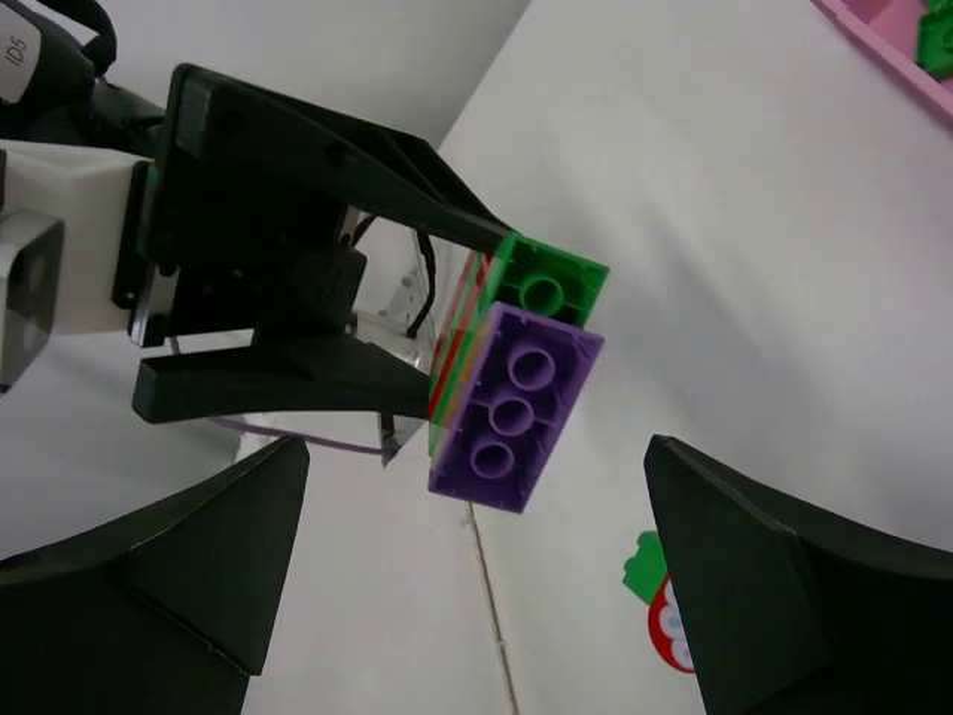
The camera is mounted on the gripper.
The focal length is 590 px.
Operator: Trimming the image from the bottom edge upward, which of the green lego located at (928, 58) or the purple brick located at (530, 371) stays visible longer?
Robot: The green lego
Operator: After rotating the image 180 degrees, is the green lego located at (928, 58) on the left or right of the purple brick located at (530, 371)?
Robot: Left
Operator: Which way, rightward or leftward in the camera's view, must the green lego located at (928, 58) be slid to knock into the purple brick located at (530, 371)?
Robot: Leftward
